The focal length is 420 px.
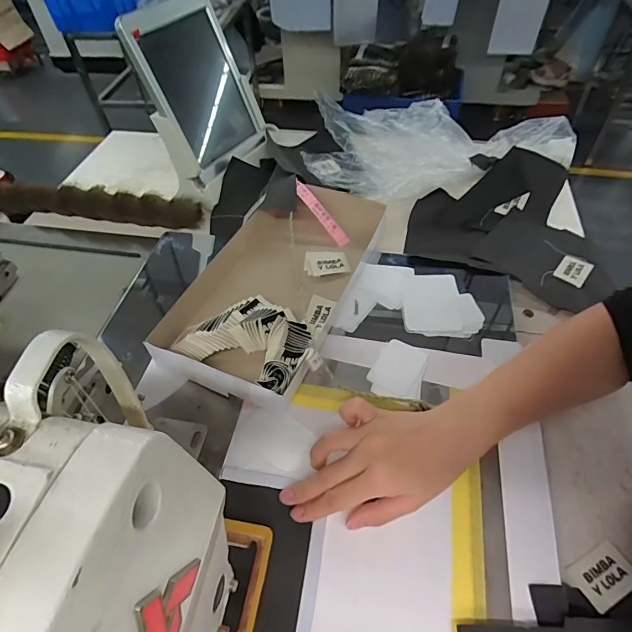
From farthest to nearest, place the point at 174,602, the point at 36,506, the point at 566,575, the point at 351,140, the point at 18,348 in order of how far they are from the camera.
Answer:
the point at 351,140, the point at 18,348, the point at 566,575, the point at 174,602, the point at 36,506

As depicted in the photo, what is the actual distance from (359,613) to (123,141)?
768 millimetres

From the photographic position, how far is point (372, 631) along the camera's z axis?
0.989 feet

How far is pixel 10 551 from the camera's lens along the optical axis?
0.334 ft

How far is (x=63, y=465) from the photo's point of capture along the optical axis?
0.389 ft

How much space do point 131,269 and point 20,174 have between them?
2325 millimetres

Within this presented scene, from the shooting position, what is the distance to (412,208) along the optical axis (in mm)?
617

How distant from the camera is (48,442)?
124mm

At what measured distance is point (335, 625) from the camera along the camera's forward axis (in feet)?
0.991

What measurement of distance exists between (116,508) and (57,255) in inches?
21.62

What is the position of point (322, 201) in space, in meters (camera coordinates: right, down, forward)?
(0.009, -0.155, 0.581)

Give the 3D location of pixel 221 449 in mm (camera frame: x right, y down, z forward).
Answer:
(-87, 122, 385)

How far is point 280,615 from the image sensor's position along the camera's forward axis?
306mm

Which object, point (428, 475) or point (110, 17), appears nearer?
point (428, 475)

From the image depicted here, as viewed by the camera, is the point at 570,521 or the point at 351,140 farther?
the point at 351,140

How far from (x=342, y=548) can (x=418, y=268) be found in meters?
0.332

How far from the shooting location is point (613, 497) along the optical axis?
371 millimetres

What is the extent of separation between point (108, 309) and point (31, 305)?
0.082 metres

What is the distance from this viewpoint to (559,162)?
638 mm

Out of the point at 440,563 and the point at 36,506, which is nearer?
the point at 36,506

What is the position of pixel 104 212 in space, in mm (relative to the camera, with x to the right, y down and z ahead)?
(-306, -149, 613)

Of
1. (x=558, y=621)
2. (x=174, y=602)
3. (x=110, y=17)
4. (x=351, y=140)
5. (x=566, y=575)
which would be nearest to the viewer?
(x=174, y=602)

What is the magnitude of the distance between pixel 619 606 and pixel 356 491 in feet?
0.704
